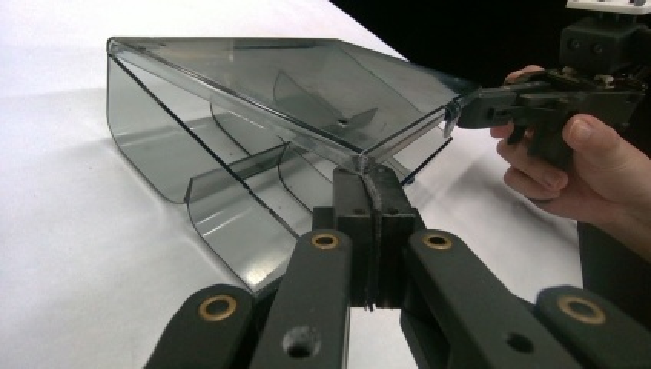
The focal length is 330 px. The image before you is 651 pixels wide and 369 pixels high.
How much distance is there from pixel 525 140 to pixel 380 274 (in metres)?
0.262

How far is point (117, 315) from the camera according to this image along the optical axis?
11.2cm

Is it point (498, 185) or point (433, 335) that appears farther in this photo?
point (498, 185)

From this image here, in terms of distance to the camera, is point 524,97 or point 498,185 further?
point 498,185

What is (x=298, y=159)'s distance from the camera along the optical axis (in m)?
0.210

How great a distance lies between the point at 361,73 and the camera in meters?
0.209

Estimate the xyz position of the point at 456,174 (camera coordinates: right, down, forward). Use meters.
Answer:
(0.126, -0.010, 0.318)

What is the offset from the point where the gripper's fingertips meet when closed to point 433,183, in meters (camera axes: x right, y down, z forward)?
(0.082, -0.003, 0.172)

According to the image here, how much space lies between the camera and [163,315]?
11.9 centimetres

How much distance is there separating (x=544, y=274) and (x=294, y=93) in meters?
0.248

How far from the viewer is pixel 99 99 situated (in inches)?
7.01

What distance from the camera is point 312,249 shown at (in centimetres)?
7.1

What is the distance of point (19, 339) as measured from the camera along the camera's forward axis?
0.097m

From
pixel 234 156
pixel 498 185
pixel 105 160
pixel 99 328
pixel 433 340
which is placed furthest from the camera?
pixel 498 185

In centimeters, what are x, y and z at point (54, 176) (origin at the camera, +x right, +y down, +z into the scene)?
(-11.2, -0.4, 13.7)

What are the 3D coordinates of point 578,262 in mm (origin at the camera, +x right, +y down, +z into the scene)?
(233, 71, 305)

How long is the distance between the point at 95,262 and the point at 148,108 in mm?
62

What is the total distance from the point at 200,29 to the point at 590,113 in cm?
31.4

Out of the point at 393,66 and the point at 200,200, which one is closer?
the point at 200,200

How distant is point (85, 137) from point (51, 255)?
0.065 m

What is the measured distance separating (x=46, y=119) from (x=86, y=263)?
82mm

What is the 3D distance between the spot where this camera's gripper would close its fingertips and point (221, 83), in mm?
65

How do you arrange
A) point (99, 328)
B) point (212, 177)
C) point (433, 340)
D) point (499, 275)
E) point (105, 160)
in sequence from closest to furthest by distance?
1. point (433, 340)
2. point (99, 328)
3. point (212, 177)
4. point (105, 160)
5. point (499, 275)

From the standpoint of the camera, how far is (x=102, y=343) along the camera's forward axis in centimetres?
10.5

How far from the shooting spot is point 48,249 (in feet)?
0.382

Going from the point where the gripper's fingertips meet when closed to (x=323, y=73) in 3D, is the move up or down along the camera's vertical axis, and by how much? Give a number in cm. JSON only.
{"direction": "up", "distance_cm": 6.5}

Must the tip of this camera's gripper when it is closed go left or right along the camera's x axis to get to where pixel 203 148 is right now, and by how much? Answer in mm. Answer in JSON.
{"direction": "left", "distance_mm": 55}
